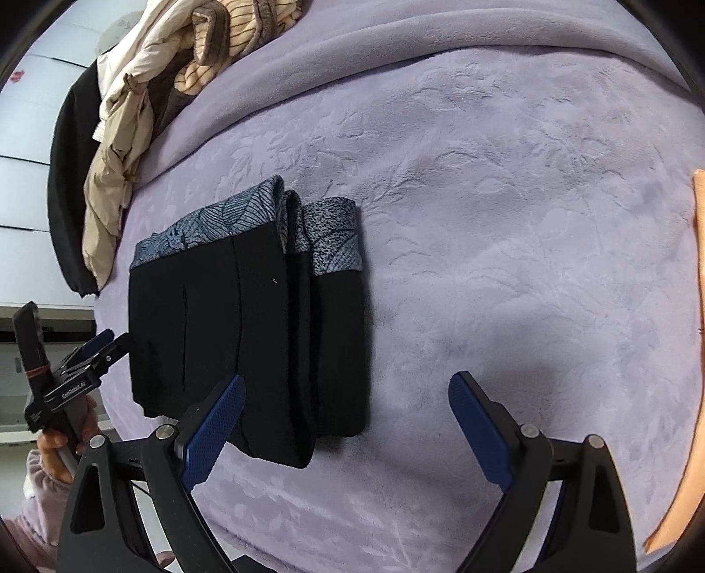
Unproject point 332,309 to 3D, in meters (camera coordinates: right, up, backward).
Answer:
(-0.009, -0.006, -0.171)

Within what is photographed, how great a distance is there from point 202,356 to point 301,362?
9.0 centimetres

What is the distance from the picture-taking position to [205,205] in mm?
260

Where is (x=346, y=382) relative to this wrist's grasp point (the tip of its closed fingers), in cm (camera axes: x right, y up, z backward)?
(-0.2, -1.6, -3.8)

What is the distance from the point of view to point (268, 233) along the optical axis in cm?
15.8

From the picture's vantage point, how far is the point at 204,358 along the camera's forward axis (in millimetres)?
186

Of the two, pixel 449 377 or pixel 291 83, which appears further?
pixel 291 83

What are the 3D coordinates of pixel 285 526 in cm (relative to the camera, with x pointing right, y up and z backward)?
(-6.4, -23.3, -20.1)

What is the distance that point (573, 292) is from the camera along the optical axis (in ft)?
0.405

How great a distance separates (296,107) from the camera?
0.214 m

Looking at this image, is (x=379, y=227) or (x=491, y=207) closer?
(x=491, y=207)

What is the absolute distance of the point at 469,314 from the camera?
15.6 cm

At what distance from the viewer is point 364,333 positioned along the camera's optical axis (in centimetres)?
17.7

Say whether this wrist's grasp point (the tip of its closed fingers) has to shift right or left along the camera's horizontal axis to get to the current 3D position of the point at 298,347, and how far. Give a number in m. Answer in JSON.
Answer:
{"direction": "left", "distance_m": 0.030}

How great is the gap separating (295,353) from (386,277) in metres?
0.079

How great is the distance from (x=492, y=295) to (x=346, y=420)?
12.2 centimetres

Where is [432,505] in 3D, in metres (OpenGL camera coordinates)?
(0.060, -0.144, -0.143)

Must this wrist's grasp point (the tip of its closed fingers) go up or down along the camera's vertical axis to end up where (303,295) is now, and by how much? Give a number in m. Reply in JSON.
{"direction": "up", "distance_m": 0.039}

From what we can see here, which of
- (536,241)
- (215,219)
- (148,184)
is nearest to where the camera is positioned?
(536,241)

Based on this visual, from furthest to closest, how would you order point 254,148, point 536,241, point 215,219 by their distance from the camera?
point 254,148, point 215,219, point 536,241

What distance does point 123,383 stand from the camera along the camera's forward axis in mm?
403

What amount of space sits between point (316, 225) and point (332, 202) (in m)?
0.020

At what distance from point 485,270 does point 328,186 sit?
0.132 meters

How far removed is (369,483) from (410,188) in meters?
0.214

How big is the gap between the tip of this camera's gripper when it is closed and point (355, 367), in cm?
4.2

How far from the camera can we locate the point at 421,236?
173 mm

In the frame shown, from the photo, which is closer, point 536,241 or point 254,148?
point 536,241
